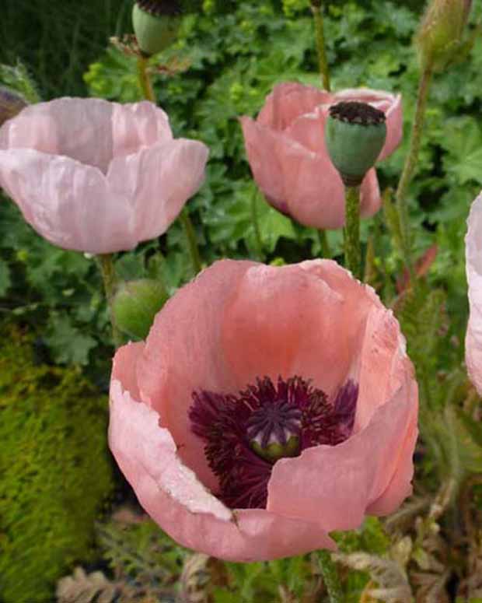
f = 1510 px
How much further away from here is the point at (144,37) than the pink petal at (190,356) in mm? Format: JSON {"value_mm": 88}
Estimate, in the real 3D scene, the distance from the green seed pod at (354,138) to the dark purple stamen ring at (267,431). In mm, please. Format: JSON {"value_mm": 98}
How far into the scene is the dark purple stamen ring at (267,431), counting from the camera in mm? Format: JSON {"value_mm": 484}
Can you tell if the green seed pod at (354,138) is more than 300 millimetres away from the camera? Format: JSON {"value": true}
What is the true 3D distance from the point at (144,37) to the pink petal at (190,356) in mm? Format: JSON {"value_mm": 149}
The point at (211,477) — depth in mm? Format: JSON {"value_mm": 502}
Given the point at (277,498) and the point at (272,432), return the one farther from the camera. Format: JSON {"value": "point at (272,432)"}
